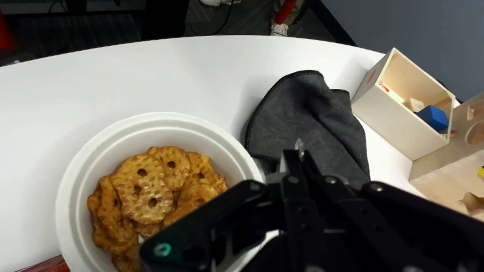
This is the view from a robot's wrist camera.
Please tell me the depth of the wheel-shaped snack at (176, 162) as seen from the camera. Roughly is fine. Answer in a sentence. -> That's 0.25 m.
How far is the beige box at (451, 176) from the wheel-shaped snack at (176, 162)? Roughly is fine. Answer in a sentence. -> My estimate is 0.35 m.
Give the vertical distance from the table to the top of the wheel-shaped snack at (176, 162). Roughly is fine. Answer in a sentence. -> It reaches 0.04 m.
